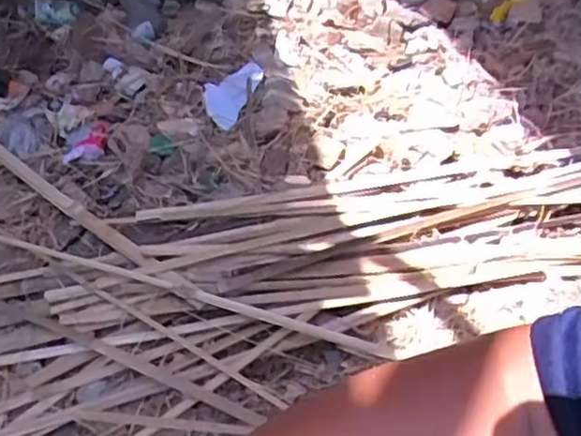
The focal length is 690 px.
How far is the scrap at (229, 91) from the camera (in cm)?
127.3
